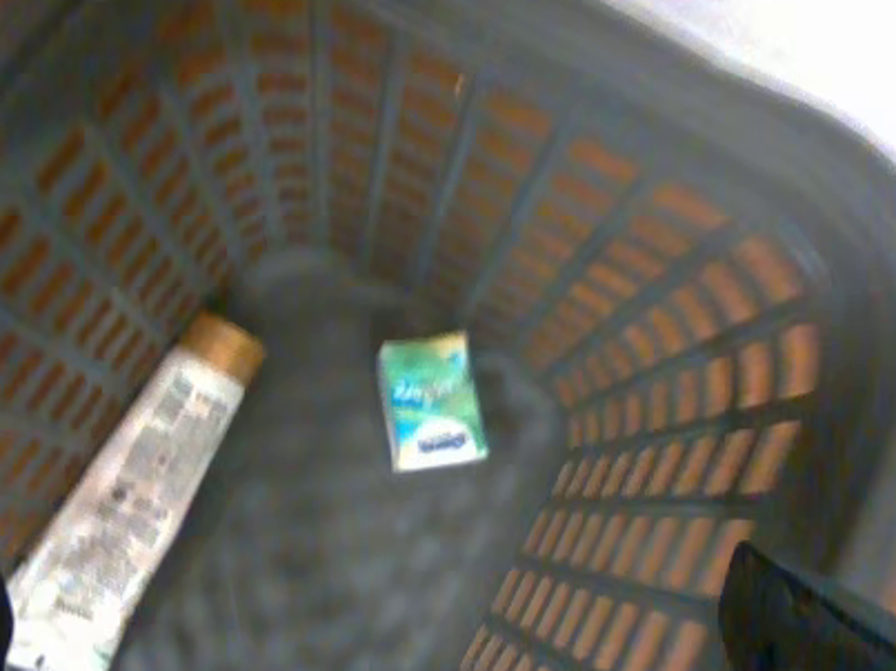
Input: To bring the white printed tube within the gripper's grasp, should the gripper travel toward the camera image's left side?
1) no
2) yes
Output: 2
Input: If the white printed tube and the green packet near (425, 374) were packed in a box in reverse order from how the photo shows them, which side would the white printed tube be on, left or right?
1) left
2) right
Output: 2
